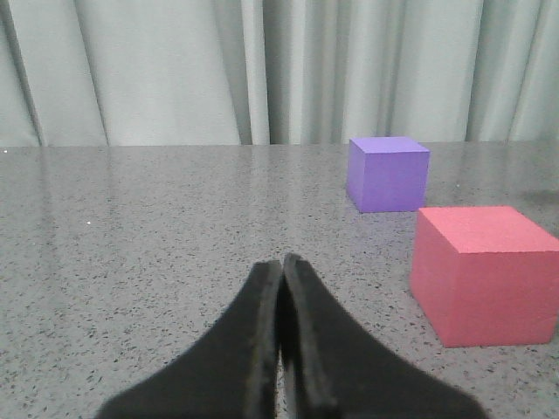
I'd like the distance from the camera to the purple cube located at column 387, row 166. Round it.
Around 0.39 m.

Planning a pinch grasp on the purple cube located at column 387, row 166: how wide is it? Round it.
Around 0.08 m.

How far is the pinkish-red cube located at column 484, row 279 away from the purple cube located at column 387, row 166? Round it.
Around 0.18 m.

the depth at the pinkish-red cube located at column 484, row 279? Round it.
Around 0.22 m.

